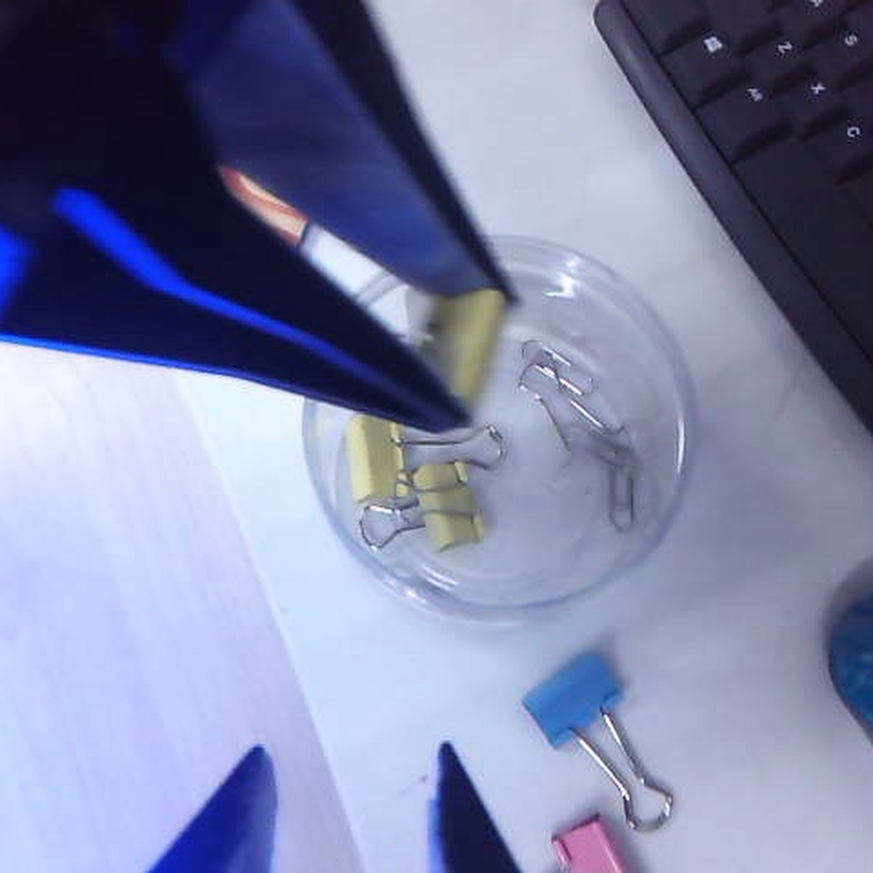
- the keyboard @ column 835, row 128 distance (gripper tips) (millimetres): 265
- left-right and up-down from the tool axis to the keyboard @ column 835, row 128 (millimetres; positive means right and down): [136, -25]
